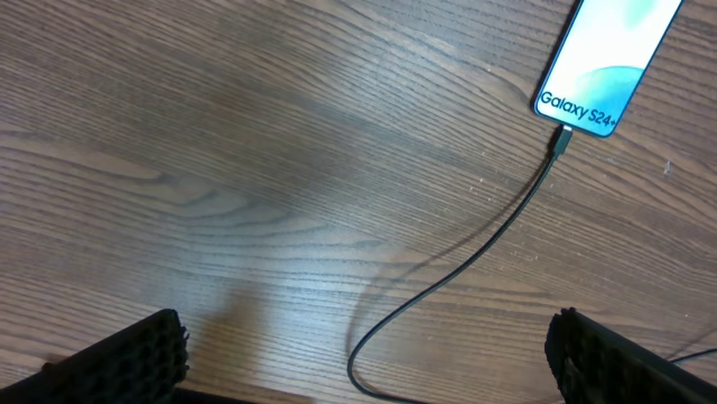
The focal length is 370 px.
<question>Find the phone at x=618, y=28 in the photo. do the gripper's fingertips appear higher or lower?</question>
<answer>lower</answer>
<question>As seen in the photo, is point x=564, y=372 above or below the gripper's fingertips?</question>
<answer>below</answer>
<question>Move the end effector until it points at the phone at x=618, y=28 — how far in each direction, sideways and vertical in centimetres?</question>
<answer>right: 19 cm, then up: 7 cm</answer>
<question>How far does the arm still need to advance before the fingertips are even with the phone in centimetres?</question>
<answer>22 cm</answer>
